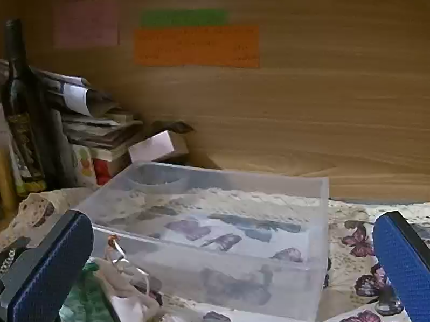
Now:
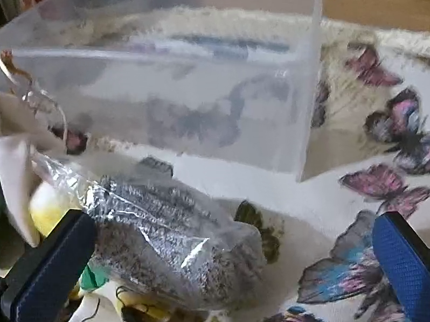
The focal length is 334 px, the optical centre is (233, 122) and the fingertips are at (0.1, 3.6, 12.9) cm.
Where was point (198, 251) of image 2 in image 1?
out of view
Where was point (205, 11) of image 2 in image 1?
[233, 192]
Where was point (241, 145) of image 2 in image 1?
[272, 303]
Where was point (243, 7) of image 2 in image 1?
[264, 192]
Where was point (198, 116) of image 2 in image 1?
[240, 283]
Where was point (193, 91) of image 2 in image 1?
[235, 265]
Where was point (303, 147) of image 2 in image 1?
[315, 305]
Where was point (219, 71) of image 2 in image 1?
[252, 251]
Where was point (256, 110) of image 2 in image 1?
[281, 279]
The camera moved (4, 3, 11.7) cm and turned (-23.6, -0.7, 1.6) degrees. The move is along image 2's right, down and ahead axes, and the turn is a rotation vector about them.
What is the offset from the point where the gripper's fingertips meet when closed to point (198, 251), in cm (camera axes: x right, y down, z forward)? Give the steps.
Match in image 1: out of view, so can't triangulate
Depth by eye: about 10.6 cm
Right of the camera: about -1.2 cm
Down from the camera: about 4.3 cm
From the fingertips = (right, down, depth) - fingertips = (-1.2, 4.3, 10.6) - (0.1, 3.6, 12.9) = (-1.3, 0.7, -2.3) cm
Would closing now pinch that exact spot? yes
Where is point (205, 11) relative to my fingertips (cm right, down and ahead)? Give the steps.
Match in image 1: (233, 192)
Lens distortion: too large to triangulate
Depth by eye: about 34.1 cm
Right of the camera: about -3.1 cm
Down from the camera: about -11.9 cm
From the fingertips = (right, down, depth) - fingertips = (-3.1, -11.9, 34.1) - (0.1, 3.6, 12.9) = (-3.2, -15.5, 21.2) cm
Would closing now pinch that exact spot? no
